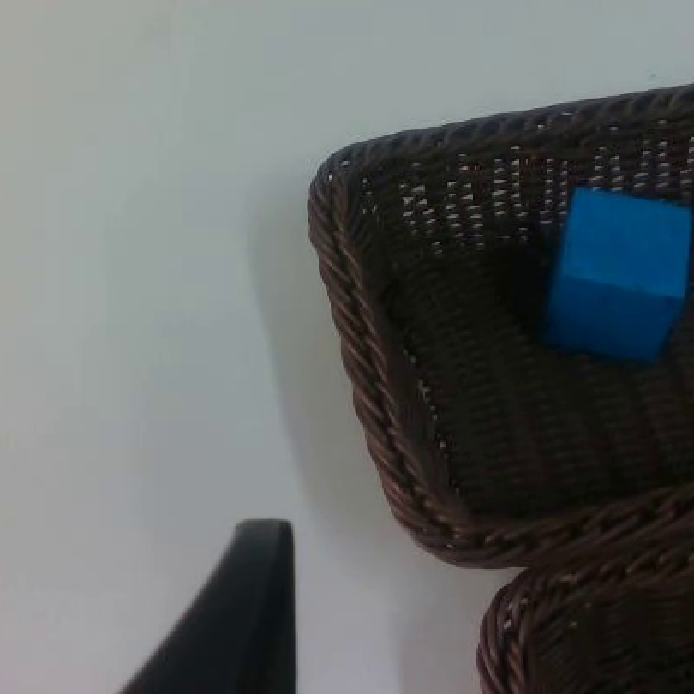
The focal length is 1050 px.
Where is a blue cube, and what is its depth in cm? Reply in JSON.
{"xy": [621, 266], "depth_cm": 42.5}
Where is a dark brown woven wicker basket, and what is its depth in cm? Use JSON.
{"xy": [521, 453], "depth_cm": 44.0}
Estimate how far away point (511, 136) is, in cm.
45.9
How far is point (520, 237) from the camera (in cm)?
49.4
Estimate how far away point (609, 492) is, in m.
0.43
